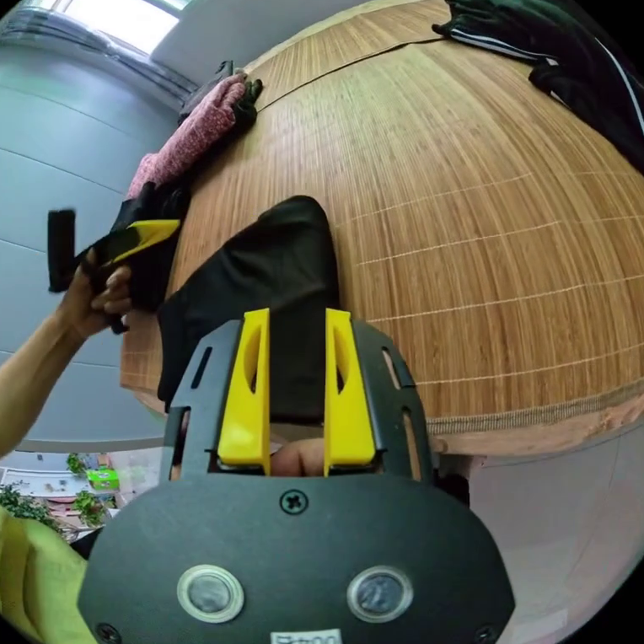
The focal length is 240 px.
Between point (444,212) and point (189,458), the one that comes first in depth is point (189,458).
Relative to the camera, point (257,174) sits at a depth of 17in.
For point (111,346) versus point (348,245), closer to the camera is point (348,245).
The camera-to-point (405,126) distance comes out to 11in.
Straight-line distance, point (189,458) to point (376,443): 2in.
